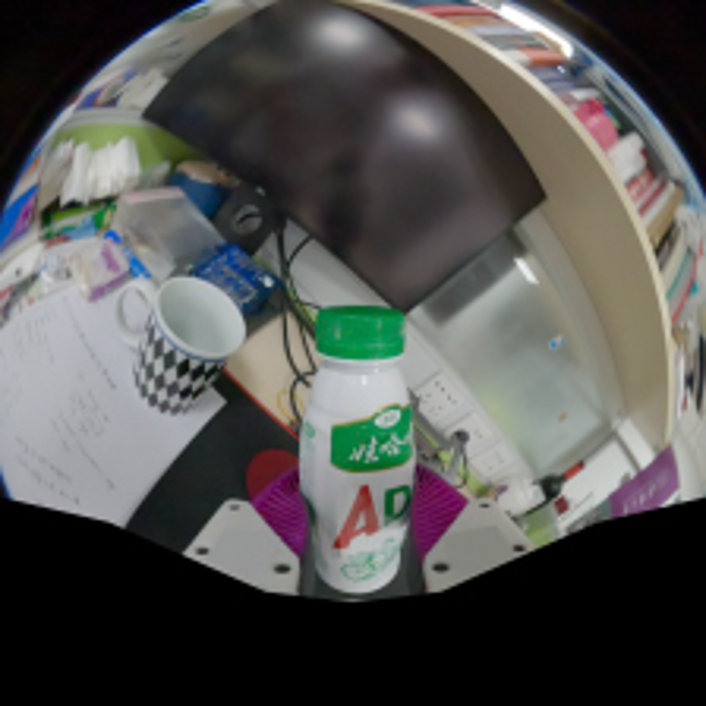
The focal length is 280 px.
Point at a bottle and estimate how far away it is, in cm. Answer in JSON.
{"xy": [357, 449], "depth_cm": 9.6}
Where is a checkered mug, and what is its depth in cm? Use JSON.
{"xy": [193, 326], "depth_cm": 22.2}
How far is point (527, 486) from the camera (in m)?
0.480
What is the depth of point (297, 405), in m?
0.359
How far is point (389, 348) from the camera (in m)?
0.098
